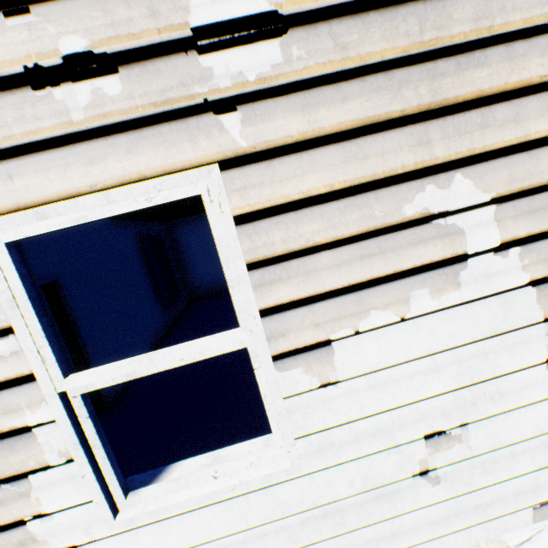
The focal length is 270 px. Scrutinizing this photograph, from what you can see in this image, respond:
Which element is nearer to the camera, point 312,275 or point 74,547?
point 312,275

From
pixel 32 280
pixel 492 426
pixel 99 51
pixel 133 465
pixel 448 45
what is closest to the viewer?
pixel 99 51

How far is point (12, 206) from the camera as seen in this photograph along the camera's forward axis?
112 cm

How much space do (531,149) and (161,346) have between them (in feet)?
23.5

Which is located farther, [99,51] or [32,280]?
[32,280]

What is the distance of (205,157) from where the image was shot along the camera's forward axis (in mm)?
1161

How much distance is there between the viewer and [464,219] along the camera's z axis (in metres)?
1.33

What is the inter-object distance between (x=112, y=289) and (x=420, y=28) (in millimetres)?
6101

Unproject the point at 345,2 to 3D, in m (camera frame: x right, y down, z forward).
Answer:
(0.29, -1.10, 1.12)

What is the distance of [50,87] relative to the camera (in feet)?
3.49

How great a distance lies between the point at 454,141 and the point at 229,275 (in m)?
1.20

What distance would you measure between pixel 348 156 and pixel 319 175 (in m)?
0.15

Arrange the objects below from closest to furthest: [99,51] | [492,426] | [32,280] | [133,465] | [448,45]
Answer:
[99,51] → [448,45] → [32,280] → [492,426] → [133,465]

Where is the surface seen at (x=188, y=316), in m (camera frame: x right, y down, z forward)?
(-2.74, 1.36, 8.82)

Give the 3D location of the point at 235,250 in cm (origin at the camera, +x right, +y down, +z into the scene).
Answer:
(-17, -11, 122)

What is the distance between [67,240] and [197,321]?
412 cm

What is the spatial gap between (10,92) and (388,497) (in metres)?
2.63

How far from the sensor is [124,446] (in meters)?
3.50

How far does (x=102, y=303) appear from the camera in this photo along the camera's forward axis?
5141mm

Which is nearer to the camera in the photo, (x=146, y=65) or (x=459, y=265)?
(x=146, y=65)

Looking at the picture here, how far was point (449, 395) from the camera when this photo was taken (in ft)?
4.88

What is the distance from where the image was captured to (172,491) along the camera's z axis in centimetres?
146

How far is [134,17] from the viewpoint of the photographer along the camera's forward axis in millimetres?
1052
